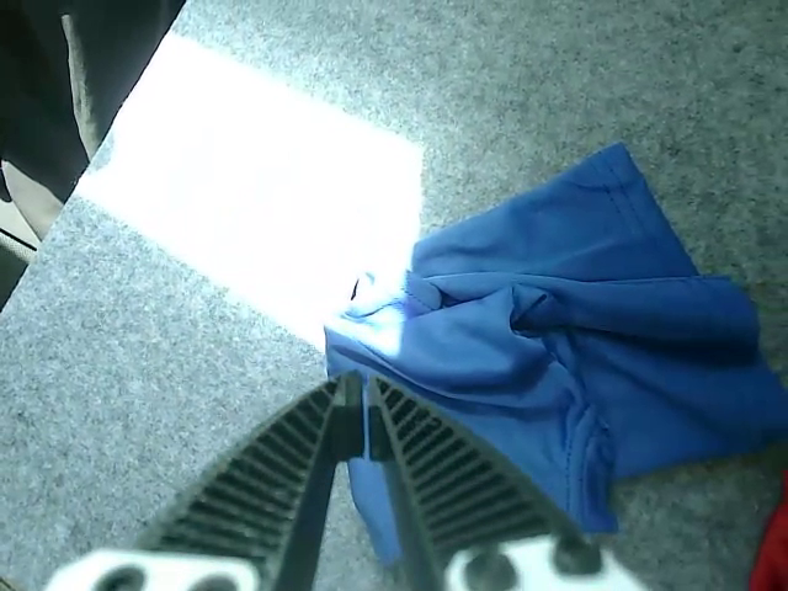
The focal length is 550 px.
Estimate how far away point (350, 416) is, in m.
0.122
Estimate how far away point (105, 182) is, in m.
0.363
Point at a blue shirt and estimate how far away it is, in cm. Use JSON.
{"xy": [579, 334], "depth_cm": 28.0}
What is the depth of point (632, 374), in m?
0.273
